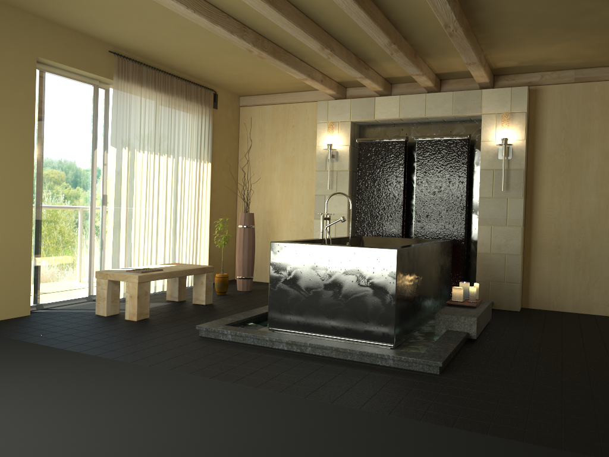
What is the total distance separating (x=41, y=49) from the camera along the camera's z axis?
4.74 metres

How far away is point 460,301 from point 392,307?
1182 millimetres

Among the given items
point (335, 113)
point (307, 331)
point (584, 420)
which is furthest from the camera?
point (335, 113)

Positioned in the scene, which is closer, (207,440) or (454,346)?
(207,440)

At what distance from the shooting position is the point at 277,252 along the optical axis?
168 inches

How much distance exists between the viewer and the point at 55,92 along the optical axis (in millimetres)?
5083

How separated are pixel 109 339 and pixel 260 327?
1201 millimetres

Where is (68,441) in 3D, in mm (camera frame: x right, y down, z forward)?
(-994, 927, 2216)

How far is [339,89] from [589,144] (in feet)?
9.68

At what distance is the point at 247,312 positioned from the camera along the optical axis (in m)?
4.77

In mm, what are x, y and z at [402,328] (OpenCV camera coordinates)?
(745, 820, 4018)

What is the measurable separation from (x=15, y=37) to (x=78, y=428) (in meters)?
3.62

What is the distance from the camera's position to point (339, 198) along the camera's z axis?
21.7 feet

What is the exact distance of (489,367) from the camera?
3.52 meters

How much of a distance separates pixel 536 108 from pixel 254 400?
4797 millimetres

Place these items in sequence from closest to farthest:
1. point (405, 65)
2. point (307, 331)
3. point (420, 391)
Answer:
point (420, 391) < point (307, 331) < point (405, 65)

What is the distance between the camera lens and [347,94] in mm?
6912

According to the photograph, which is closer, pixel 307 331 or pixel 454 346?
pixel 454 346

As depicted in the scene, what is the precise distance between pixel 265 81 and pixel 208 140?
1.07 metres

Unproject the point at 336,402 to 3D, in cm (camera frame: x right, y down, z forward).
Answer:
(17, 96, 277)

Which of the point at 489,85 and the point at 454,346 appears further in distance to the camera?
the point at 489,85

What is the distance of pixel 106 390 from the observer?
285cm

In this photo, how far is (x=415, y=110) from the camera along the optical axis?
244 inches
